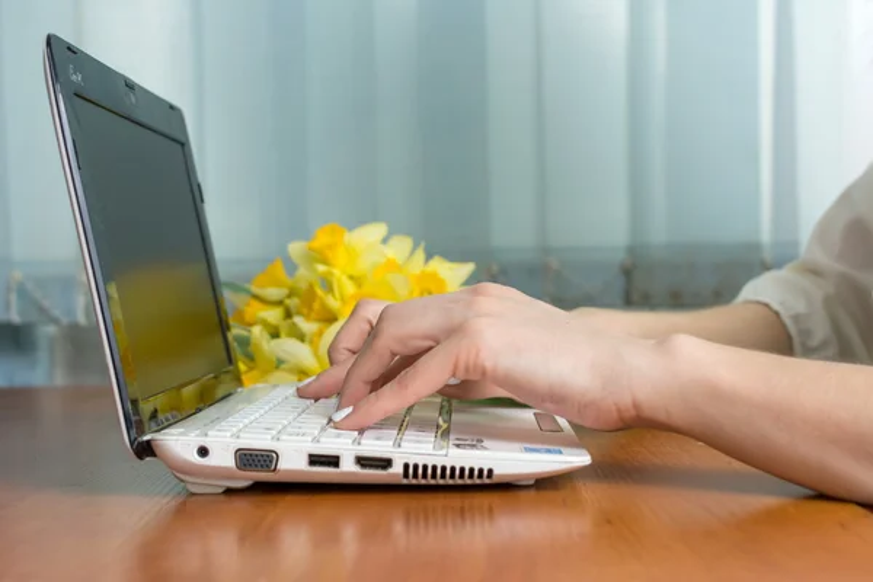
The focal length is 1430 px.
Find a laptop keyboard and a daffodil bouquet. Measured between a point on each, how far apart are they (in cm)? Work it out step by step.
Laptop keyboard: at (317, 427), depth ≈ 55.2 cm
Daffodil bouquet: at (326, 296), depth ≈ 70.1 cm
Gap in the image plane ≈ 5.1 cm
Depth gap = 70.1 - 55.2 = 14.9 cm
Distance = √(gap in the image plane² + depth gap²) = √(5.1² + 14.9²) = 15.7 cm
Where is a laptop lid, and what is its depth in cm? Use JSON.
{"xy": [141, 242], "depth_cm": 58.3}
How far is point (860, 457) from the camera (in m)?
0.517
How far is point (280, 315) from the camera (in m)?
0.731
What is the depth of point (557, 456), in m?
0.532
